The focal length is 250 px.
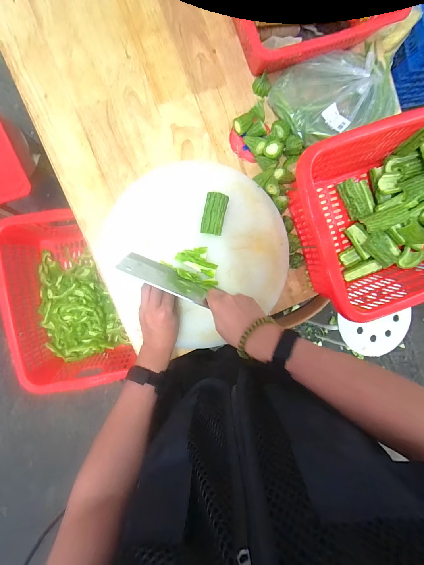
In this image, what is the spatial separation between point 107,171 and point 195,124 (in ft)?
0.681

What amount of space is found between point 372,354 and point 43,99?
1.288m

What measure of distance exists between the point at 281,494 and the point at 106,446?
0.257 m

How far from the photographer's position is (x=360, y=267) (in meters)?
0.586

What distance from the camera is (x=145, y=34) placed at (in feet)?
1.650

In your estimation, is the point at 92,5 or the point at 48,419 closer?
the point at 92,5

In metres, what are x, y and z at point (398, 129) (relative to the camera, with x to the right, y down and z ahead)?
(0.337, -0.277, 0.457)

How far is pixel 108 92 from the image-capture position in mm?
503

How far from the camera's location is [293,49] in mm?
483

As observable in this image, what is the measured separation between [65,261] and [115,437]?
0.596 m

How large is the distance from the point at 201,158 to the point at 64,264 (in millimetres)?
539

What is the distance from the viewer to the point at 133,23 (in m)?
0.497

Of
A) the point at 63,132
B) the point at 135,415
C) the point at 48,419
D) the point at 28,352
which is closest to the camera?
the point at 135,415

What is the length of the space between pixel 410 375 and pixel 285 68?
209.6 cm

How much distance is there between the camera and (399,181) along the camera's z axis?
546 mm

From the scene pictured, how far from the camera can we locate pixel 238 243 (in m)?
0.527

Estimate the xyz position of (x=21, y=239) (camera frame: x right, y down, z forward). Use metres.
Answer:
(-0.505, -0.114, 0.672)

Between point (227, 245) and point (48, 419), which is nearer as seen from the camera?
point (227, 245)

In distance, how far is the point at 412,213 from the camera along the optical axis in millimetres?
548

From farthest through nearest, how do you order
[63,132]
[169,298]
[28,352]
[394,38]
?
[394,38] > [28,352] > [63,132] > [169,298]

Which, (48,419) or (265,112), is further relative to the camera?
(48,419)

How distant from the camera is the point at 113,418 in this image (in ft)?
1.251

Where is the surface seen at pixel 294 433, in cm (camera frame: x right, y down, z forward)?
(8.4, 15.3, 25.8)
